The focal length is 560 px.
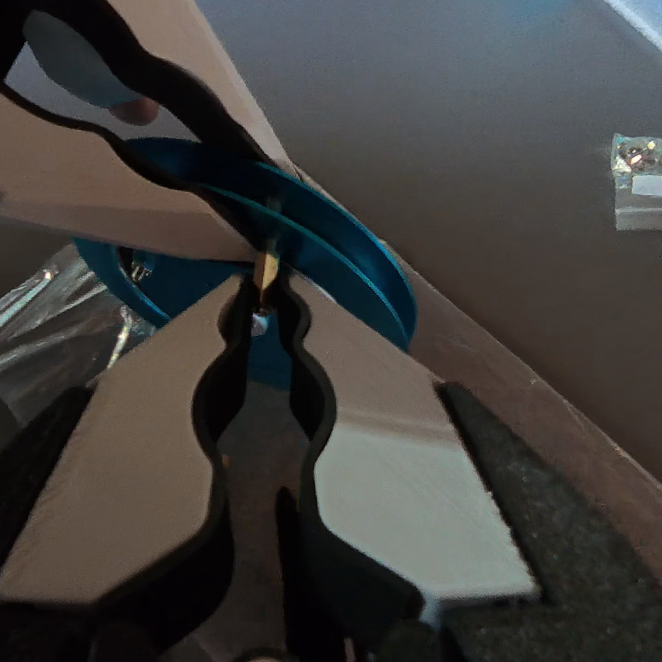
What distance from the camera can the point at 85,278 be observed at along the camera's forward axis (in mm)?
245

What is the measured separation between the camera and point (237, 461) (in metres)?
0.227

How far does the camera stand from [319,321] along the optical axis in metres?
0.112

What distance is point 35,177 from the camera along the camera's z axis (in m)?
0.106

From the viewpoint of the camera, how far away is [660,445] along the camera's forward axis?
25.7cm

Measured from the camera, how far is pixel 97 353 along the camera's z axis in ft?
0.767

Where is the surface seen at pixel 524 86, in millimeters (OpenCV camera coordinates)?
(103, -135, 323)

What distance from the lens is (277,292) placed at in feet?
0.447

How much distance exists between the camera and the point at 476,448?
8.6cm

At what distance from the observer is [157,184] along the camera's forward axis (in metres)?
0.121

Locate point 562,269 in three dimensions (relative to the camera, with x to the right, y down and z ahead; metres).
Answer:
(0.107, -0.030, 0.283)
